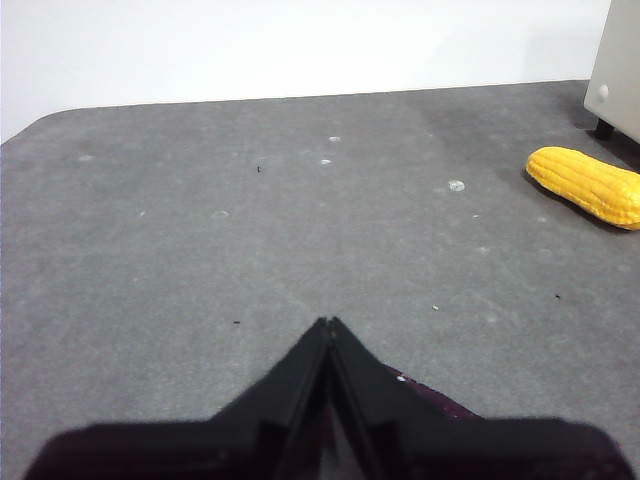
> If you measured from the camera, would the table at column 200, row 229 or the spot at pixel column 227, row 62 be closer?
The table at column 200, row 229
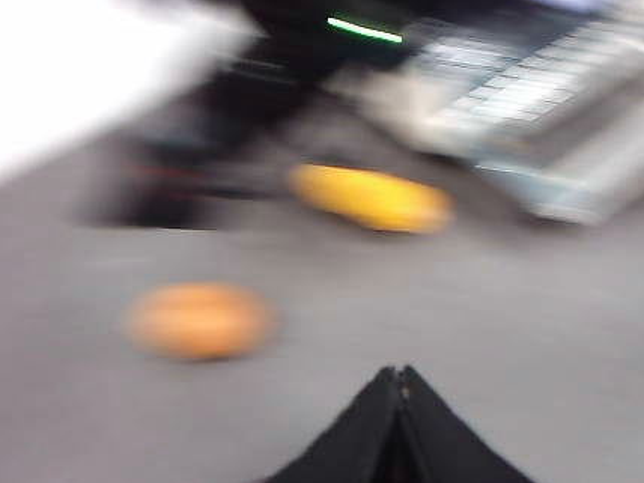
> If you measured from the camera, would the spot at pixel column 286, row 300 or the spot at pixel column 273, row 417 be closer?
The spot at pixel column 273, row 417
